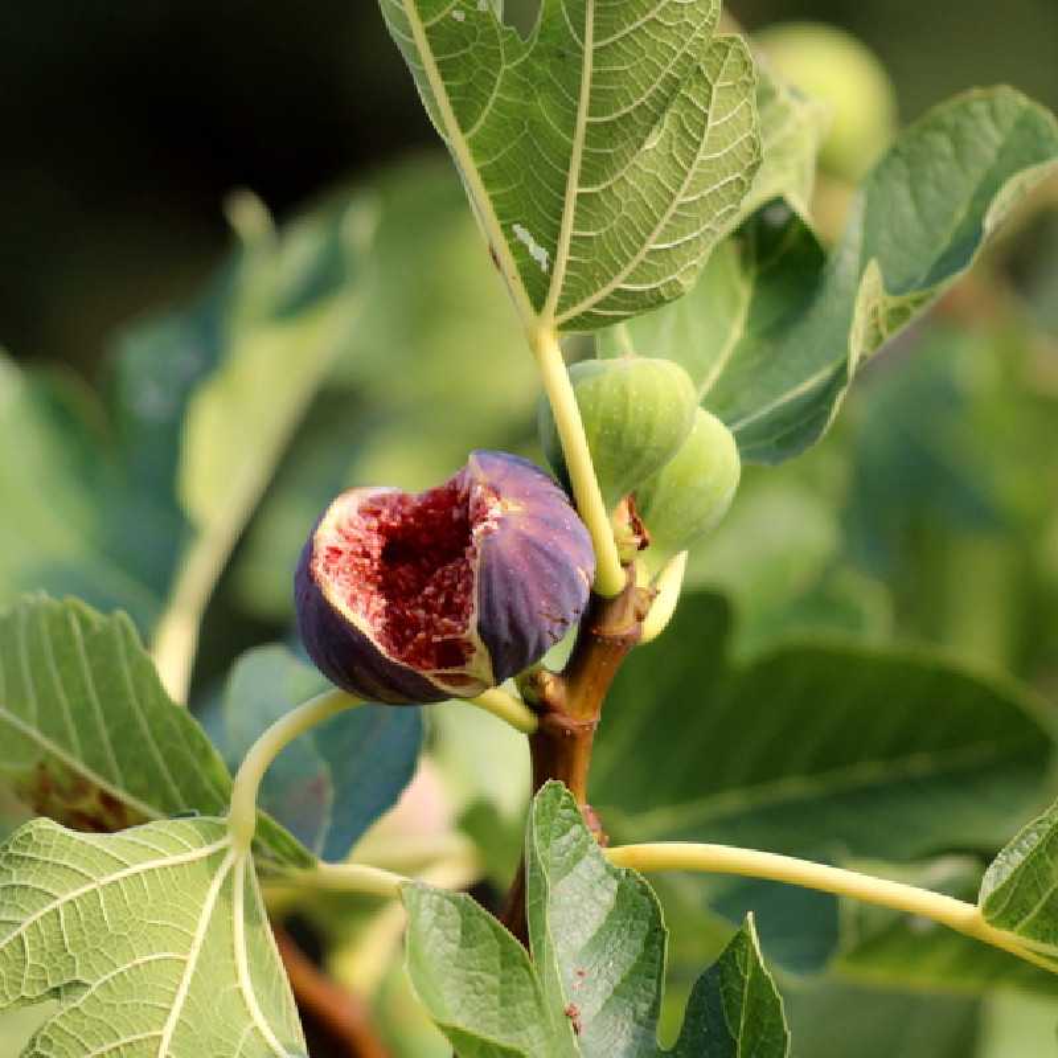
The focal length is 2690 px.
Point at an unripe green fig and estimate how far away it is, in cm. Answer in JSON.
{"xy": [626, 419], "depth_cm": 43.4}
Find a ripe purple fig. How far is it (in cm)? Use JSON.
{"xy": [443, 583], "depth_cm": 43.4}
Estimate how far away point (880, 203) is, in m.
0.505
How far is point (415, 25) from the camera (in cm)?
42.1
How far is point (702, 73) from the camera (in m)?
0.429
